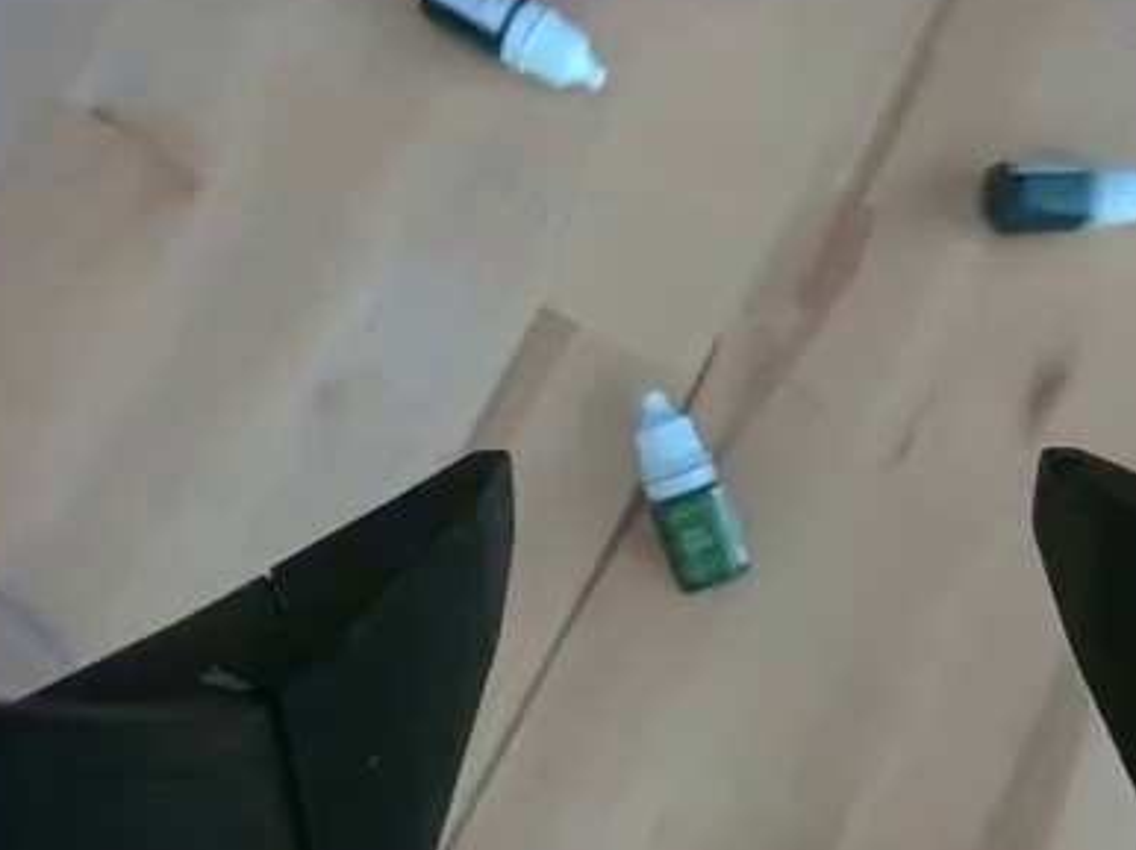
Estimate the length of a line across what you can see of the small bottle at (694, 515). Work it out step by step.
Physical span ≈ 5.0 cm
Opposite edges: (647, 393), (721, 585)
Apparent span = √((721 − 647)² + (585 − 393)²) = 206 px
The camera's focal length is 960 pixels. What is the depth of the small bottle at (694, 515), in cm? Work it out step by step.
Depth = focal length × physical span ÷ apparent span = 960 × 5.0 ÷ 206 = 23.3 cm
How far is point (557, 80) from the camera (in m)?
0.24
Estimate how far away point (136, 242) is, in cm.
23.5
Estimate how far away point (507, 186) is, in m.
0.25
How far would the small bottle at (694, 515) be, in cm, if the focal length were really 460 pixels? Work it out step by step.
Depth = focal length × physical span ÷ apparent span = 460 × 5.0 ÷ 206 = 11.2 cm
